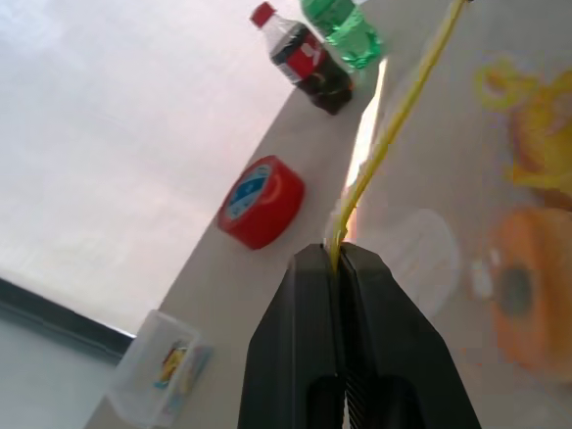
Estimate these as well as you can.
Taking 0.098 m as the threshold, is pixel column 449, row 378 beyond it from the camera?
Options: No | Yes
No

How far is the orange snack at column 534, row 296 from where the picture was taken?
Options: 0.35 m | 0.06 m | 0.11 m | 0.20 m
0.20 m

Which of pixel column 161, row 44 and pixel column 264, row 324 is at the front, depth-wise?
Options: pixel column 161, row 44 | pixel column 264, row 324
pixel column 264, row 324

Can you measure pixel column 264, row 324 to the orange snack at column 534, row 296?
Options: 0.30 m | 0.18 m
0.18 m

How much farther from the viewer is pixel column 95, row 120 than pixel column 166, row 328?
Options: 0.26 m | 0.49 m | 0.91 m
0.26 m

